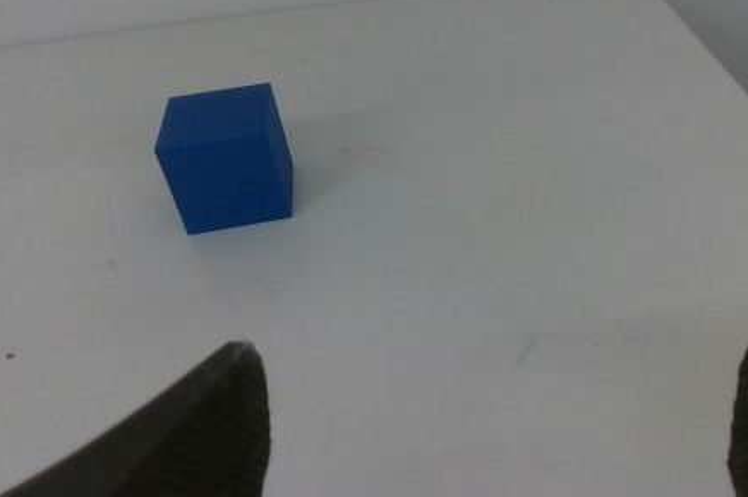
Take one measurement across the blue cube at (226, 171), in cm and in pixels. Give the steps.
Real span: about 6.9 cm
Endpoints: (212, 92), (236, 227)
Span in the image = sqrt((236 - 212)^2 + (227 - 92)^2) = 137 px
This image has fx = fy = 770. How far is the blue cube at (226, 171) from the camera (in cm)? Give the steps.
Depth = focal length * real span / span in the image = 770 * 6.9 / 137 = 38.8 cm
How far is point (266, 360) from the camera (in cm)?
31.2
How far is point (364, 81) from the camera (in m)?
0.506
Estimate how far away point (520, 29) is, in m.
0.549
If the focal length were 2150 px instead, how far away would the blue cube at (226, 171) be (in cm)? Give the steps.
Depth = focal length * real span / span in the image = 2150 * 6.9 / 137 = 108.3 cm
